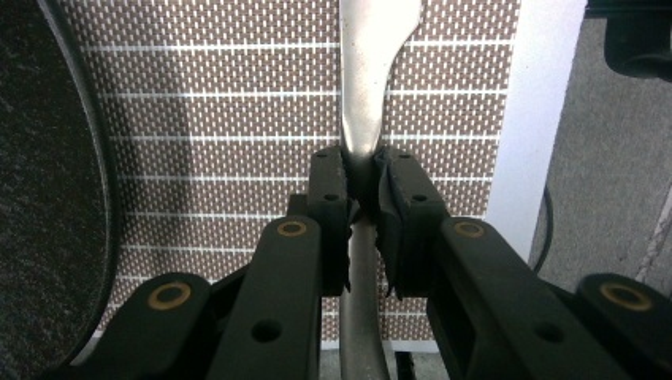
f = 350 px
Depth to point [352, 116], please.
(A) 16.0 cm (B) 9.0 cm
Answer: B
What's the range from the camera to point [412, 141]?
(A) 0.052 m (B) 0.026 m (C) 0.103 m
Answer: C
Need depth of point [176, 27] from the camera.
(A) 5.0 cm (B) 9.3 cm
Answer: B
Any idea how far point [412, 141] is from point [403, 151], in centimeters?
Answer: 1.0 cm
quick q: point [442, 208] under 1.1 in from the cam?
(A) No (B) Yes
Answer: A
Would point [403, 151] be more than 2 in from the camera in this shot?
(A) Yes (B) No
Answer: A
